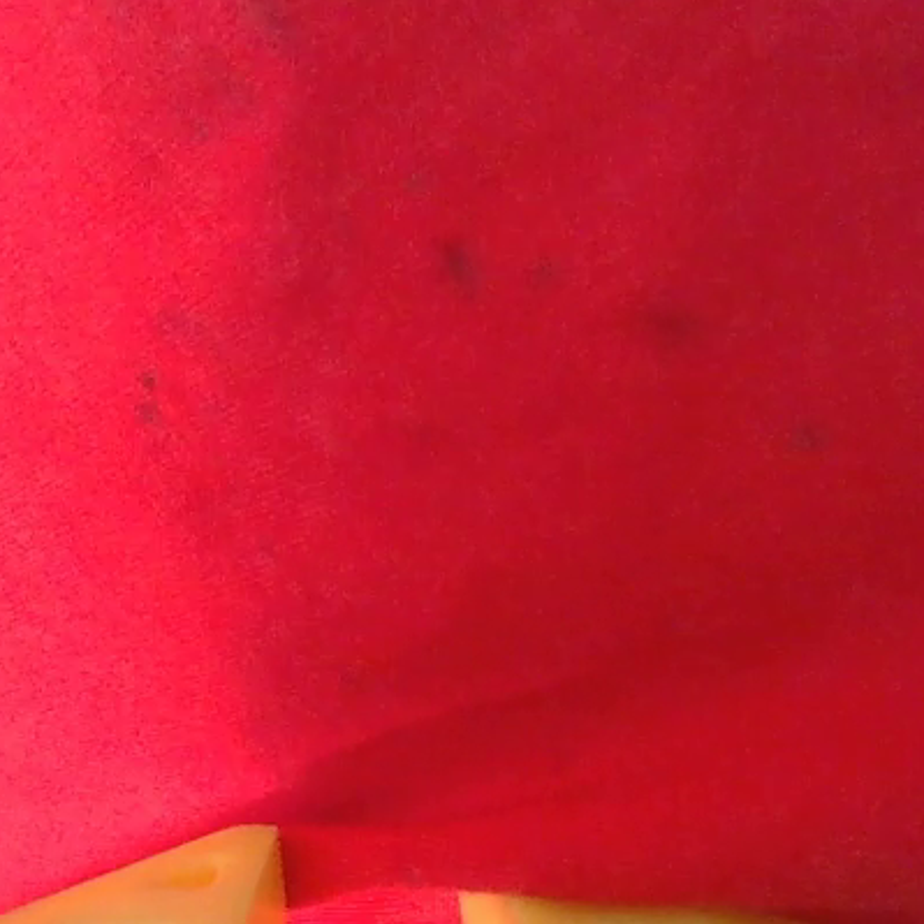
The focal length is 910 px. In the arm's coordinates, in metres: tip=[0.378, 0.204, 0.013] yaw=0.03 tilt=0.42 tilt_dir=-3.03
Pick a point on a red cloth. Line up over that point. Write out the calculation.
Red cloth: pixel (485, 431)
Where the gripper would land: (379, 871)
Error right in the picture ≈ 0.008 m
Error up in the picture ≈ 0.048 m
Picture right, in the arm's axes = (cos(yaw), sin(yaw)) = (cos(0.03), sin(0.03)) = (1.000, 0.030)
Picture up, in the arm's axes = (-sin(yaw), cos(yaw)) = (-0.030, 1.000)
Move = error right * picture right + error up * picture up = 0.008 * (1.000, 0.030) + 0.048 * (-0.030, 1.000) = (0.007, 0.048) m
Goal = tip + move = (0.378, 0.204) + (0.007, 0.048) = (0.385, 0.252) m
Distance to move = sqrt(0.007^2 + 0.048^2) = 0.049 m
Lined up to begin with (within 0.02 m)? 0.049 >= 0.02, so no
